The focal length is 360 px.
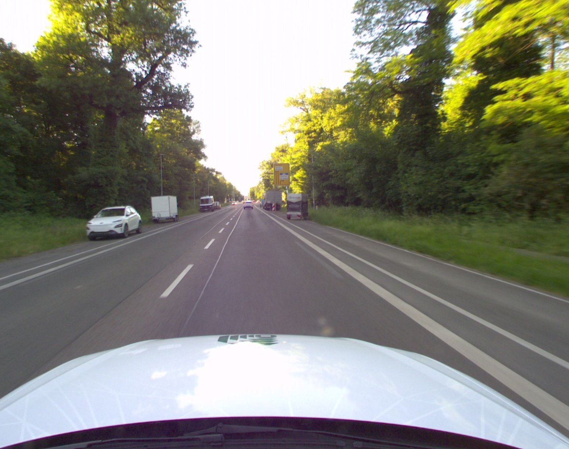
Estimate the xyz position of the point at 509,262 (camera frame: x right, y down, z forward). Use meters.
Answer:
(4.85, 0.78, 8.59)

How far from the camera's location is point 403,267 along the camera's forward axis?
8.70 meters

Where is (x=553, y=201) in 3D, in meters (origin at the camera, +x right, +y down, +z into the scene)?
(9.32, -0.86, 13.86)

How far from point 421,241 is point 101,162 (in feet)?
86.6

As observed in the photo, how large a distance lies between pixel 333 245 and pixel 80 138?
28.1m

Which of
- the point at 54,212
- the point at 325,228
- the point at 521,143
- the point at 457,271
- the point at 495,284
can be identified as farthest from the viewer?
the point at 54,212

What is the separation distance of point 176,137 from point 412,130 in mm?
47667

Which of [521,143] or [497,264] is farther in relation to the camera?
[521,143]

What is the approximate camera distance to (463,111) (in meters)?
20.8

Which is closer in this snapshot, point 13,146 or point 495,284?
point 495,284

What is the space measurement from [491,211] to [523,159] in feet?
14.2

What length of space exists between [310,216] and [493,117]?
1660cm

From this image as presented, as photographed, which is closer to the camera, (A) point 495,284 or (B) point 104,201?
(A) point 495,284

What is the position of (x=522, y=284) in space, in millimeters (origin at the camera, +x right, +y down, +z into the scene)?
(4269, 1053, 7214)

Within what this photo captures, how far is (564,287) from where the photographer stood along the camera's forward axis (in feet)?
21.9

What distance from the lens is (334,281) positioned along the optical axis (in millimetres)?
7069

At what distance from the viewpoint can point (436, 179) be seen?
22.5 meters

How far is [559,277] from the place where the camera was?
22.9 feet

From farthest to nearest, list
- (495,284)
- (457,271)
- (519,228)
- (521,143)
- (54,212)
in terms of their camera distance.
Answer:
1. (54,212)
2. (521,143)
3. (519,228)
4. (457,271)
5. (495,284)

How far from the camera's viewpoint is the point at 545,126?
1417 cm

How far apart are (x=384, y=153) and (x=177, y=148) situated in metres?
40.0

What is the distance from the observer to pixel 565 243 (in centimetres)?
1125

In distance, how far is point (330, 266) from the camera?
28.5 feet
